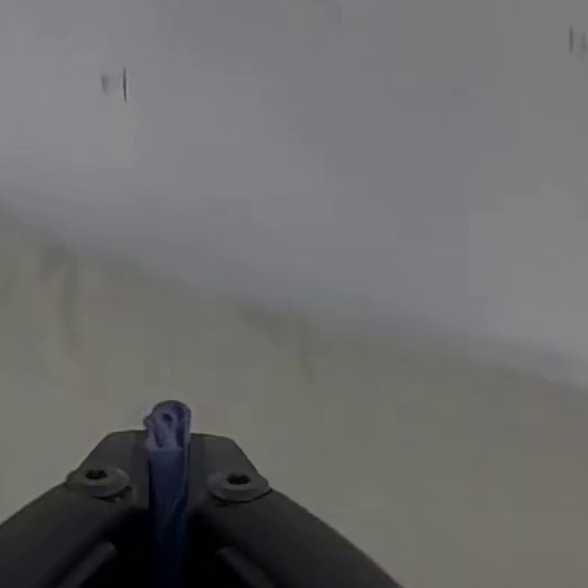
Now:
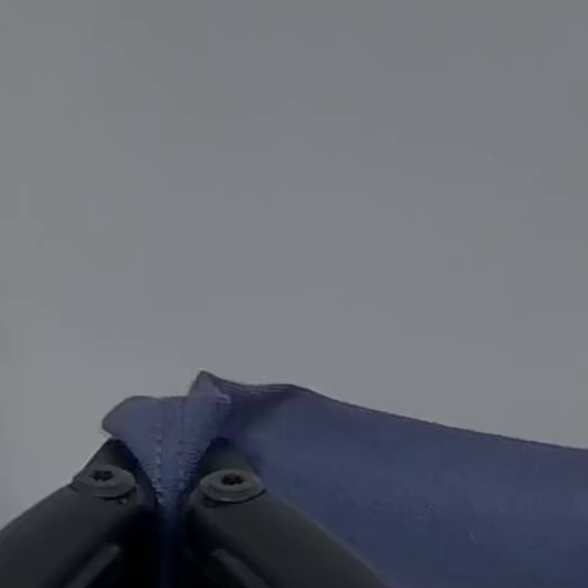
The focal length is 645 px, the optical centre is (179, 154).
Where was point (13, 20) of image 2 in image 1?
out of view
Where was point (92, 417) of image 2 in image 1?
[38, 29]
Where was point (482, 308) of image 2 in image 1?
out of view
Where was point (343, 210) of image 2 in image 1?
out of view
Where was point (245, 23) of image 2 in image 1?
out of view
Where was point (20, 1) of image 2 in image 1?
out of view
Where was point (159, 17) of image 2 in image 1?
out of view
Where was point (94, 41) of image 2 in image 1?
out of view
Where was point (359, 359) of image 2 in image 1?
out of view
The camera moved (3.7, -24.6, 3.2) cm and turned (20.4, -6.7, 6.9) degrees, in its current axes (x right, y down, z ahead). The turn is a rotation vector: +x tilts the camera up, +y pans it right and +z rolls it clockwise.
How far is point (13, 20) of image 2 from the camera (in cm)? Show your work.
Same point in image 1: out of view, so can't triangulate
Depth by eye ≈ 107.8 cm
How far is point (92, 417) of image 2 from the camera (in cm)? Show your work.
Same point in image 1: (38, 29)
Lens distortion: too large to triangulate
Depth by eye ≈ 100.5 cm
